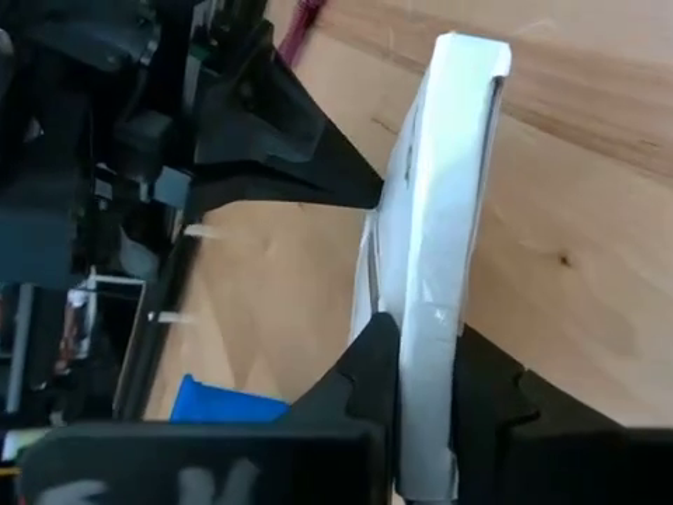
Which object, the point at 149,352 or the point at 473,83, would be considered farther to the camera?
the point at 149,352

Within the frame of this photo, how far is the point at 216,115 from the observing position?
0.151 metres

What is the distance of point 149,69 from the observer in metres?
0.146

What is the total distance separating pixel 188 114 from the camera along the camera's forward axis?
0.158 meters

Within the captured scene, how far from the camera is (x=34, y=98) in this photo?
0.129 m

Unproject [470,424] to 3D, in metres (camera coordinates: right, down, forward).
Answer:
(0.022, 0.029, 0.074)

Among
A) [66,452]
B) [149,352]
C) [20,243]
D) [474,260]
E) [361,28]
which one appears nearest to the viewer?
[66,452]

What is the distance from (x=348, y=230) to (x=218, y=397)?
102 mm

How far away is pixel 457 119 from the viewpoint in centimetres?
7.9

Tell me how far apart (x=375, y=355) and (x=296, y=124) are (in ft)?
0.377

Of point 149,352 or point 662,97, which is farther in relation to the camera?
point 149,352

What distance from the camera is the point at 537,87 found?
138mm

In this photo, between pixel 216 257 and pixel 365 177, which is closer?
pixel 365 177

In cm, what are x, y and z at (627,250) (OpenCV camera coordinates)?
(7.3, -0.1, 10.9)

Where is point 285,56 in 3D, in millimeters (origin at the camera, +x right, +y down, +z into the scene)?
(-34, -129, 302)

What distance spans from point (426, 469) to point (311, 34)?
27.0cm

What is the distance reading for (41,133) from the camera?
125 mm

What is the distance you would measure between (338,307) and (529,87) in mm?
126

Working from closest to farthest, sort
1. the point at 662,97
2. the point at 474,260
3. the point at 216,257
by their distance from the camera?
the point at 662,97 < the point at 474,260 < the point at 216,257

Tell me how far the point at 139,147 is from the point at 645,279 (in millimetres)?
155

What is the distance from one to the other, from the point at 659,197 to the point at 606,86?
0.035 meters

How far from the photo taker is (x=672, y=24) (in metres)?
0.107

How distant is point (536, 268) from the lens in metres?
0.130
